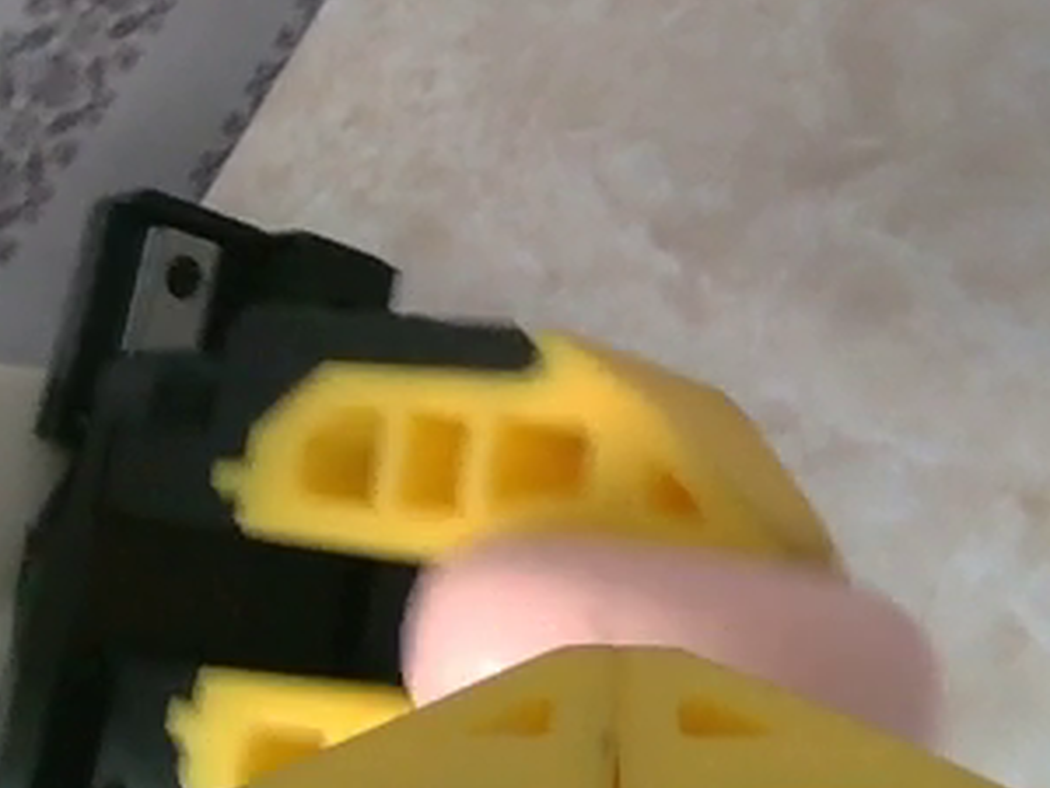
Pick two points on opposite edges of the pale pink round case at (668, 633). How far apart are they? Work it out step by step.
True size ≈ 4.7 cm
Endpoints: (411, 612), (931, 655)
Size in pixels = √((931 − 411)² + (655 − 612)²) = 522 px
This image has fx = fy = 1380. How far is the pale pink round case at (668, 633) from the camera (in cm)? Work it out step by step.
Depth = focal length × true size ÷ size in pixels = 1380 × 4.7 ÷ 522 = 12.4 cm
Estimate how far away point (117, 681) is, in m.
0.157
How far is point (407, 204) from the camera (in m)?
0.624
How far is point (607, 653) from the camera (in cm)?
8.9
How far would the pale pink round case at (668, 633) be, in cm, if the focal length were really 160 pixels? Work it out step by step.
Depth = focal length × true size ÷ size in pixels = 160 × 4.7 ÷ 522 = 1.4 cm
